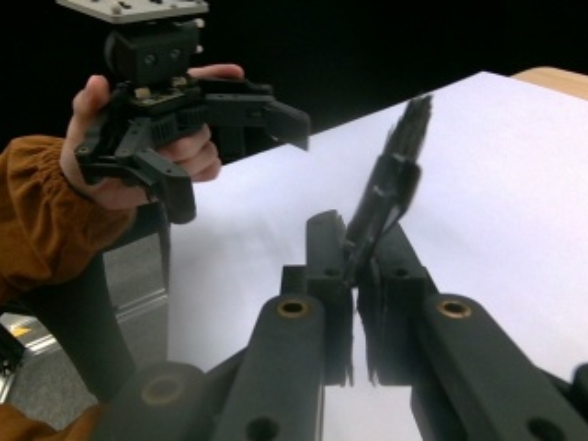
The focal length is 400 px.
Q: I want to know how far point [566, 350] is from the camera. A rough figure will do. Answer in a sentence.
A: Point [566, 350] has a depth from the camera of 222 mm.
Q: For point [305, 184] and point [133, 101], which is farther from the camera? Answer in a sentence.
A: As for point [305, 184] and point [133, 101], the farther away is point [305, 184].
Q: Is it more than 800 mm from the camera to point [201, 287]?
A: No
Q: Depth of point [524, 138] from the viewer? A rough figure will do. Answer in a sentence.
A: Judging by eye, point [524, 138] is 412 mm from the camera.
